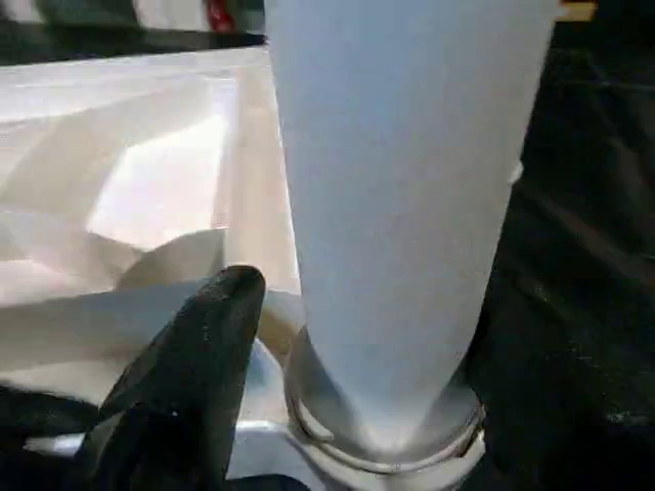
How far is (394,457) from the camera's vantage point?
3.60 inches

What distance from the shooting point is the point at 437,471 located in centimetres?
9.4

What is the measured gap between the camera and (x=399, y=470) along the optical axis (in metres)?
0.092

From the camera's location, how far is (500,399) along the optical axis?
0.076 metres

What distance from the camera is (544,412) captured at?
0.223ft

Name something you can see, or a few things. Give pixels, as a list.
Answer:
- socket collar [379, 431]

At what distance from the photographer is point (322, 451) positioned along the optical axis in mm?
94
